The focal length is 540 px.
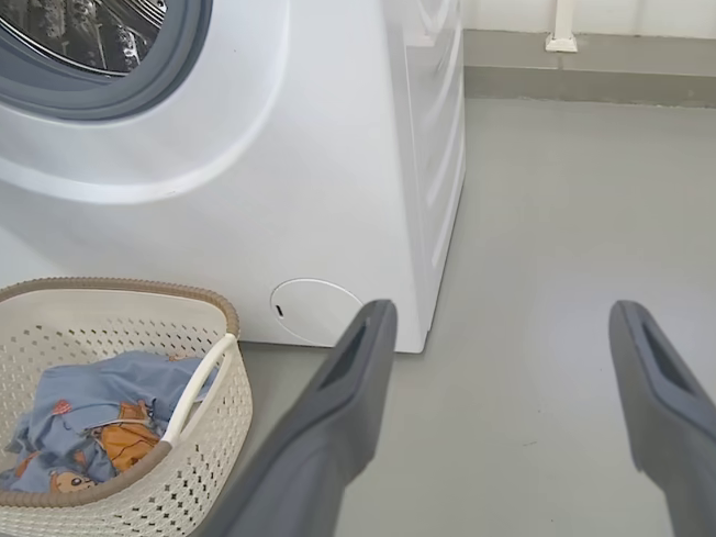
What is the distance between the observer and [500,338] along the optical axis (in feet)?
1.993

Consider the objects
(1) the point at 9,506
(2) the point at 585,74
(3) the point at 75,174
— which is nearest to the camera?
(1) the point at 9,506

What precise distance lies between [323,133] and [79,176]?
0.827 ft

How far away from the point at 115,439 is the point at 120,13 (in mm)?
414

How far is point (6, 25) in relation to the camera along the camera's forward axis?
53.4cm

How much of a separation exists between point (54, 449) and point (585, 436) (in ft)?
1.466

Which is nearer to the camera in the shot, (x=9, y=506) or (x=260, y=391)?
(x=9, y=506)

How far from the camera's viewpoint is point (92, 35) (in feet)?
1.909

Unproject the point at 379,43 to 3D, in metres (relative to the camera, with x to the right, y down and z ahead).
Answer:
(0.014, -0.154, 0.374)

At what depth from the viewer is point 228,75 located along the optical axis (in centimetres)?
44.2

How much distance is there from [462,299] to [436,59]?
280 millimetres

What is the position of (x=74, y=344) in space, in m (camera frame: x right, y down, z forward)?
(-0.280, 0.075, 0.635)

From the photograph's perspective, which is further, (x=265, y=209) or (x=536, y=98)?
(x=536, y=98)

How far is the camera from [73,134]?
1.731 feet

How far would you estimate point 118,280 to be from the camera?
1.928ft

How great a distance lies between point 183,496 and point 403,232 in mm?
267

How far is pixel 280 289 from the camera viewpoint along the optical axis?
0.568 m

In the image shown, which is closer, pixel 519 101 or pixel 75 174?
pixel 75 174

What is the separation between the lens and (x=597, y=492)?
1.513ft

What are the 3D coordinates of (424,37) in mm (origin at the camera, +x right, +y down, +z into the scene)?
(58, -206, 482)

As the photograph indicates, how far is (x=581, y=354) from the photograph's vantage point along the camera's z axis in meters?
0.572

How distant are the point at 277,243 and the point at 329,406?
451 millimetres

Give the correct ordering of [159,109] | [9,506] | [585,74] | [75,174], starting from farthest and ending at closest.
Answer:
[585,74] > [75,174] > [159,109] > [9,506]
